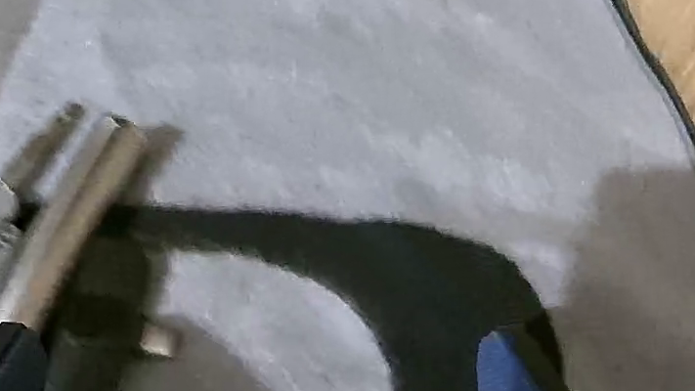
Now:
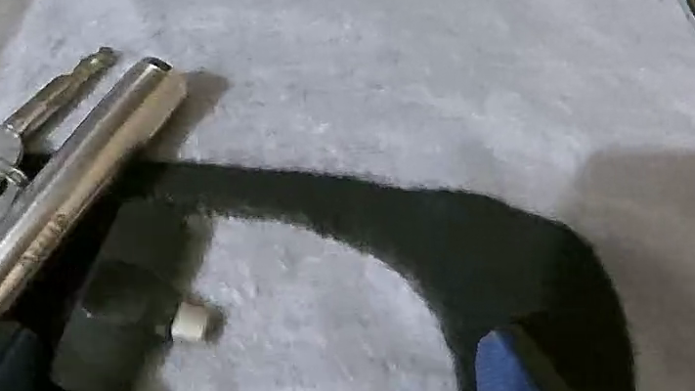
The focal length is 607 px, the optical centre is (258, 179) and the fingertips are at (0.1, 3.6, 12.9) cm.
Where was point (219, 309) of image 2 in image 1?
[181, 332]
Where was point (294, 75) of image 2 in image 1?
[248, 123]
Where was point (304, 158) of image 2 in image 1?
[255, 199]
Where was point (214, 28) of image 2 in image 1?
[176, 83]
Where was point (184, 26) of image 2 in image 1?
[149, 82]
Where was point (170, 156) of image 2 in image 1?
[139, 202]
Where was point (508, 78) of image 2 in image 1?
[448, 114]
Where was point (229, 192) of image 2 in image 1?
[189, 230]
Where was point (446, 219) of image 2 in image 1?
[383, 247]
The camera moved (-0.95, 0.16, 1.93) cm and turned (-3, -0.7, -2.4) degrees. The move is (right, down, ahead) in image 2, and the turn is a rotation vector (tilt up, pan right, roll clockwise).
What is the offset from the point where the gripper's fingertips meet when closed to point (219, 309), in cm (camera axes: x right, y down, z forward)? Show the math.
Match in image 1: (181, 332)
Lens distortion: small
Corrected for the turn = (181, 332) rotated by (3, 0.7, 2.4) degrees = (184, 295)
Parallax in x = 184 - 219 = -35 px
Pixels from centre = 184 - 258 = -74 px
Depth = (focal length * move right - pixels from centre * move ahead) / parallax = (607 * (-0.95) - (-74) * 1.93) / (-35) = (-576.65 - (-142.82)) / (-35) = -433.83 / (-35) = 12.4 cm
Right of the camera = (x - centre x) * depth / focal length = (219 - 258) * 12.4 / 607 = -0.8 cm
Down from the camera = (y - centre y) * depth / focal length = (309 - 179) * 12.4 / 607 = 2.7 cm
From the fingertips = (right, down, depth) - fingertips = (-0.8, 2.7, 12.4) - (0.1, 3.6, 12.9) = (-0.9, -0.9, -0.5) cm
If I closed now, would that point be between the fingertips? maybe
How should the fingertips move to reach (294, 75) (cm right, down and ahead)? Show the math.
Match in image 1: (248, 123)
Lens distortion: small
Corrected for the turn = (248, 123) rotated by (3, 0.7, 2.4) degrees = (258, 91)
Parallax in x = 258 - 294 = -36 px
Pixels from centre = 258 - 258 = 0 px
Depth = (focal length * move right - pixels from centre * move ahead) / parallax = (607 * (-0.95) - 0 * 1.93) / (-36) = (-576.65 - 0) / (-36) = -576.65 / (-36) = 16.0 cm
Right of the camera = (x - centre x) * depth / focal length = (294 - 258) * 16.0 / 607 = 0.9 cm
Down from the camera = (y - centre y) * depth / focal length = (75 - 179) * 16.0 / 607 = -2.7 cm
From the fingertips = (right, down, depth) - fingertips = (0.9, -2.7, 16.0) - (0.1, 3.6, 12.9) = (0.8, -6.3, 3.1) cm
If I closed now, would that point be between the fingertips? no
